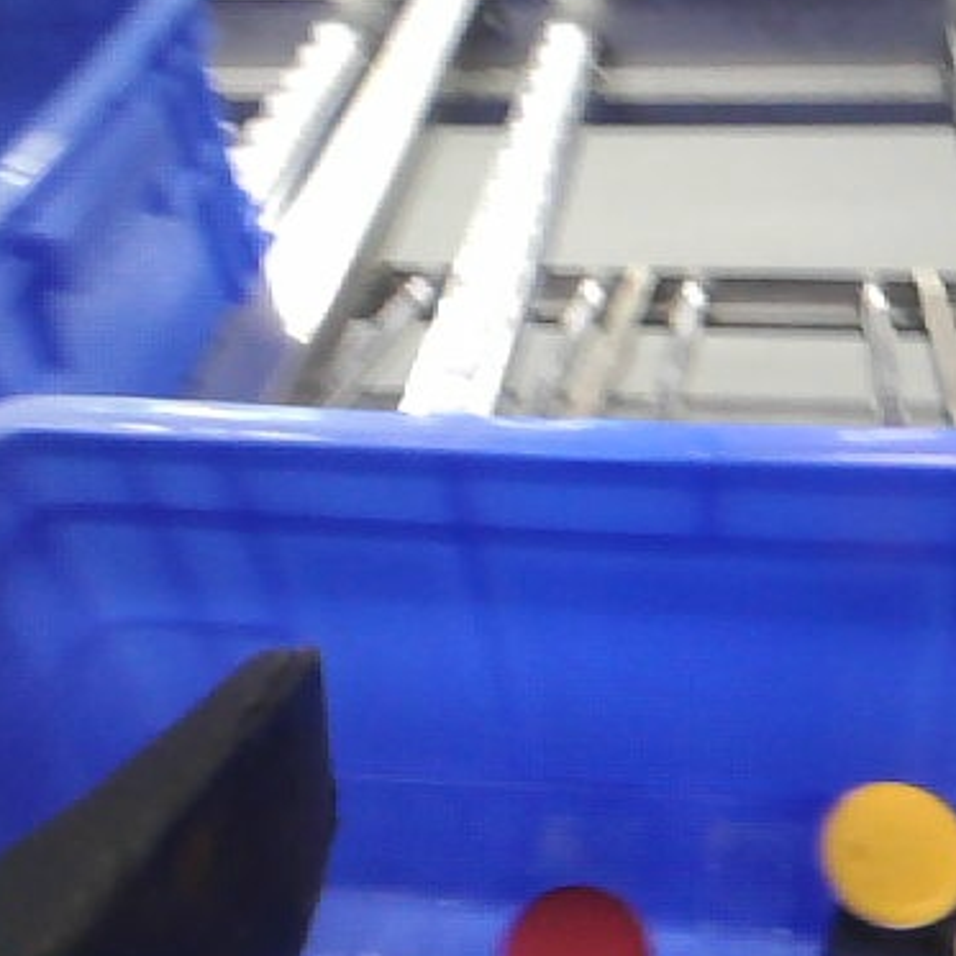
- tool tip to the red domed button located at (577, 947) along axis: 15.4 centimeters.
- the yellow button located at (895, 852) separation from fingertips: 24.4 centimeters.
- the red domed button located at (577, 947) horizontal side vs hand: Left.
